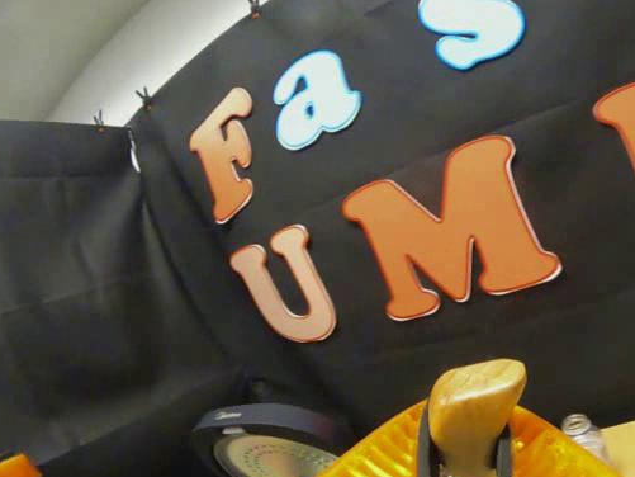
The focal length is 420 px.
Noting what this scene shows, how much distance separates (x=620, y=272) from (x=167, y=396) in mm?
1037

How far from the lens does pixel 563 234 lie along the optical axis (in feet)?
1.870

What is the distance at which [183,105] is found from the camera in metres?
1.067

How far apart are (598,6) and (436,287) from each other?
0.657 m

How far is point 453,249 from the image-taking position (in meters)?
0.682

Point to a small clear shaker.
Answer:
[582,434]

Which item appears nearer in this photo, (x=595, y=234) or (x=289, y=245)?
(x=595, y=234)

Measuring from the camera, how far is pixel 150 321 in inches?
39.36

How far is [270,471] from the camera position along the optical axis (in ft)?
1.365

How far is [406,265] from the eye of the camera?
2.428 feet

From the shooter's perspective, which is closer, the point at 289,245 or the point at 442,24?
the point at 442,24

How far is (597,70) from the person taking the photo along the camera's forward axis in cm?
48.9

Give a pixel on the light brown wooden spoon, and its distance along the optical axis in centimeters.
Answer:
[474, 421], 10.0 centimeters

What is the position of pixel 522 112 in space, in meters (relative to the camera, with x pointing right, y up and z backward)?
(0.328, 0.241, -0.577)

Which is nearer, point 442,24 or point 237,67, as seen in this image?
point 442,24

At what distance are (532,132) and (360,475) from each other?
2.115 feet

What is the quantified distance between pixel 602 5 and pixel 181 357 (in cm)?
127.5

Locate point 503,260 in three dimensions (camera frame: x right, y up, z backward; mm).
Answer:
(312, -46, -634)

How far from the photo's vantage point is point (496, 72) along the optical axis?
592mm
